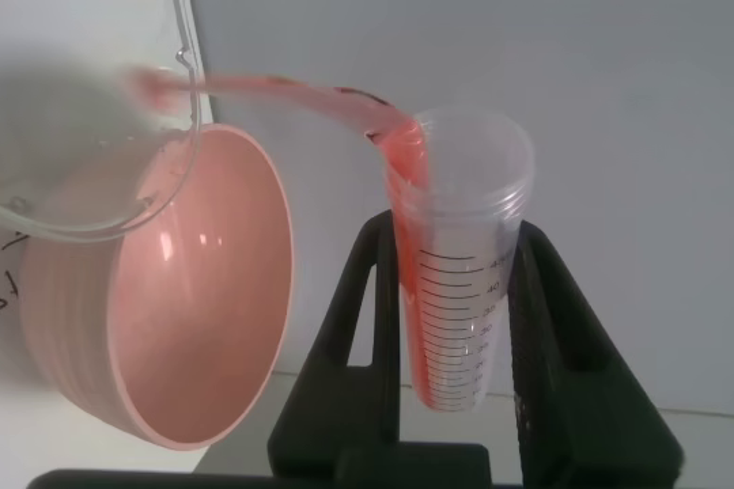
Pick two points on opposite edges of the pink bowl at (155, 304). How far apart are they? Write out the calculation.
Real size: about 13.6 cm
Opposite edges: (57, 385), (289, 232)
Apparent size = sqrt((289 - 57)^2 + (385 - 232)^2) = 278 px
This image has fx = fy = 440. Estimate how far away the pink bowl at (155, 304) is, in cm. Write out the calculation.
Distance from the camera = focal length * real size / apparent size = 440 * 13.6 / 278 = 21.5 cm
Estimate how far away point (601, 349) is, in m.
0.080
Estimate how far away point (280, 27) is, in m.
0.277
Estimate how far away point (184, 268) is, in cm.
24.5
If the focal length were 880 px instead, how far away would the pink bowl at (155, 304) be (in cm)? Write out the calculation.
Distance from the camera = focal length * real size / apparent size = 880 * 13.6 / 278 = 43.1 cm
